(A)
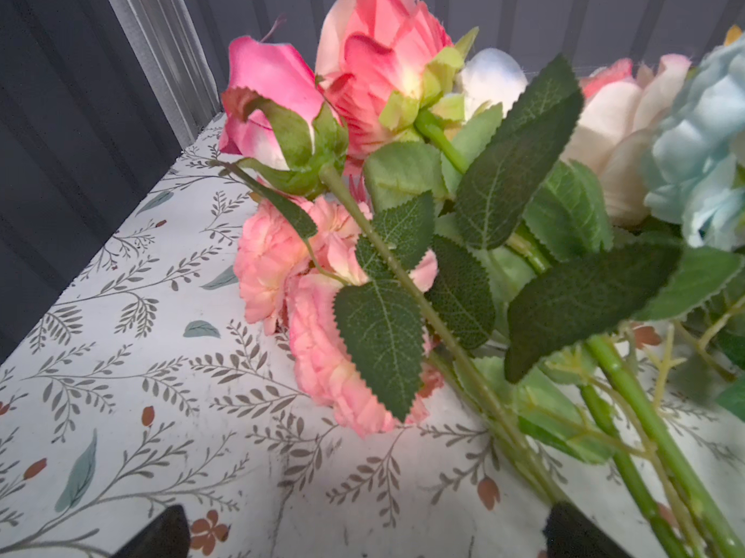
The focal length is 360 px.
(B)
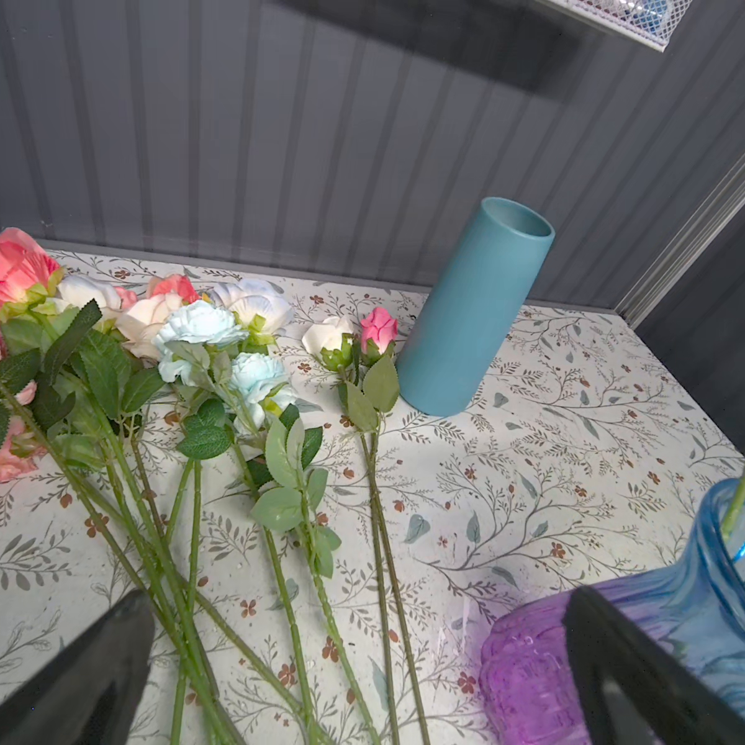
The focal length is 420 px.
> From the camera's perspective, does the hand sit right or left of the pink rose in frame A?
left
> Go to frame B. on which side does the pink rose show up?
left
